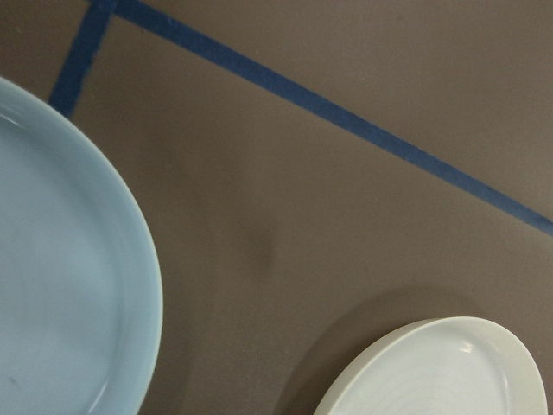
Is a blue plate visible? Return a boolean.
True
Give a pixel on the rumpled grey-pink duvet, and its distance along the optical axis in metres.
Not in view
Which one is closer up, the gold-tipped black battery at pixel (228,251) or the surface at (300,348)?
No gold-tipped black battery visible
